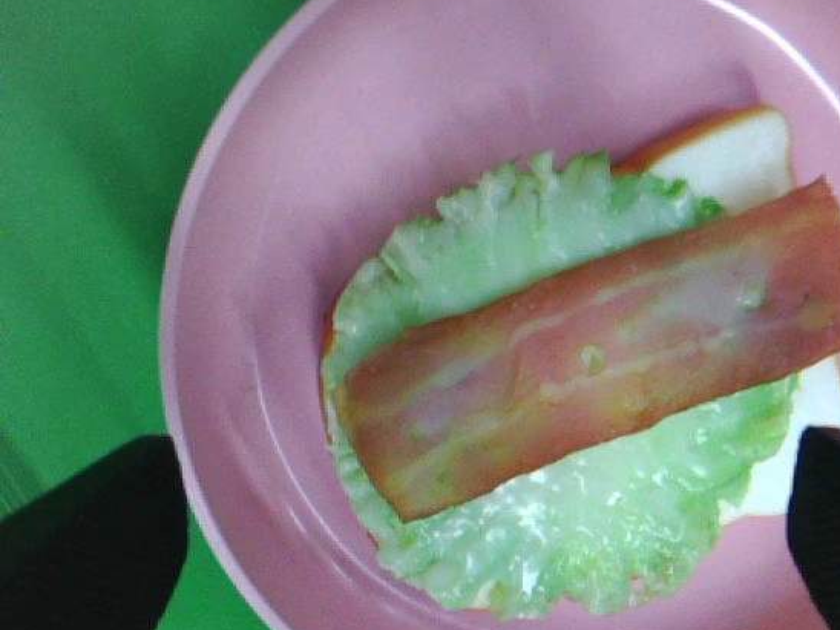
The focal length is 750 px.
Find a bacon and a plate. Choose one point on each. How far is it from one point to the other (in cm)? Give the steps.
Bacon: at (676, 322), depth ≈ 17.1 cm
Plate: at (434, 66), depth ≈ 18.3 cm
Offset in the image plane ≈ 8.3 cm
Depth offset = 18.3 - 17.1 = 1.2 cm
Total distance = sqrt(offset in the image plane^2 + depth offset^2) = sqrt(8.3^2 + 1.2^2) = 8.4 cm
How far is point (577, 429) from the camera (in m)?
0.173
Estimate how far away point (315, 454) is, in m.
0.197
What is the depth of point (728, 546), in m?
0.219
